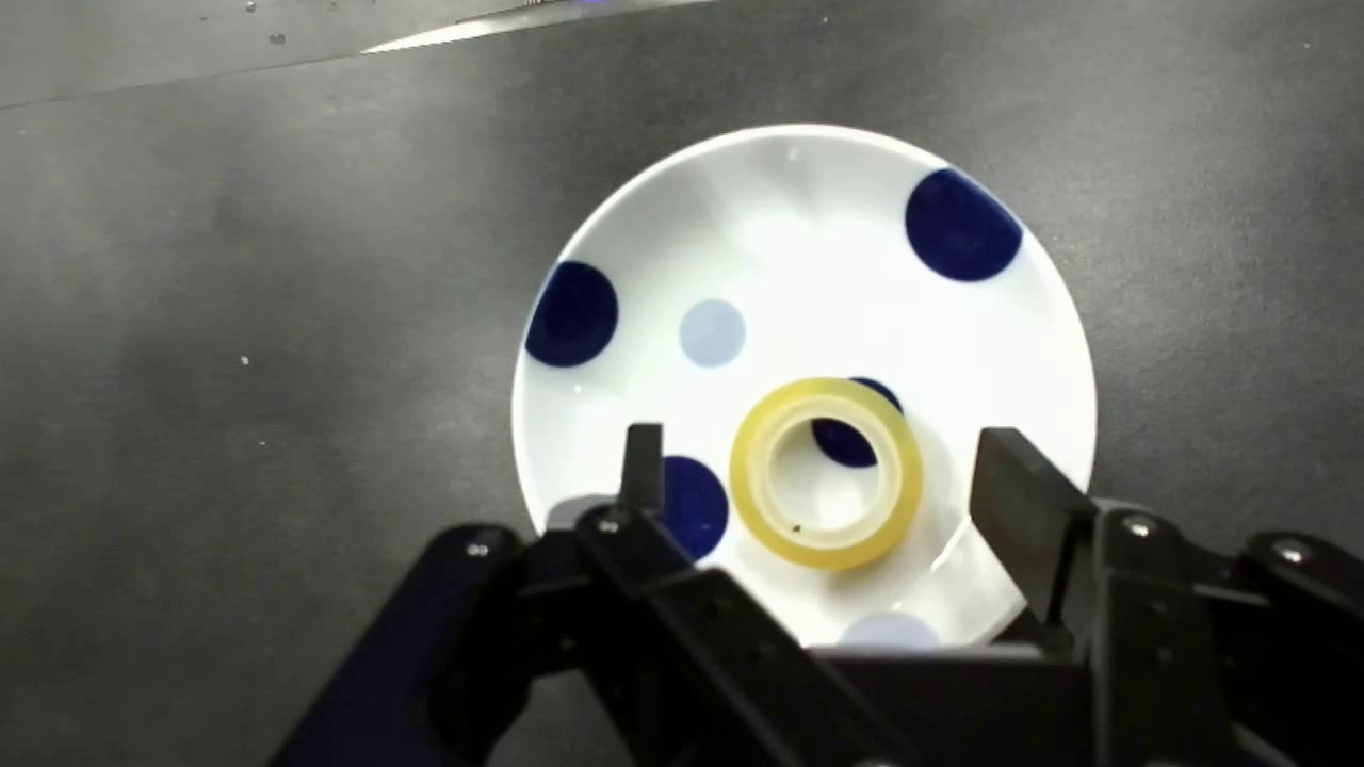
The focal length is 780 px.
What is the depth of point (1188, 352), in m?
0.187
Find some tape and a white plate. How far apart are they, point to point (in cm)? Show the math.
Tape: at (845, 547), depth: about 19.0 cm
White plate: at (797, 257), depth: about 20.6 cm
Offset across the image: about 7.4 cm
Depth offset = 20.6 - 19.0 = 1.6 cm
Total distance = sqrt(offset across the image^2 + depth offset^2) = sqrt(7.4^2 + 1.6^2) = 7.6 cm
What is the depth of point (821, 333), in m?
0.206
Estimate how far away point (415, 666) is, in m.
0.088
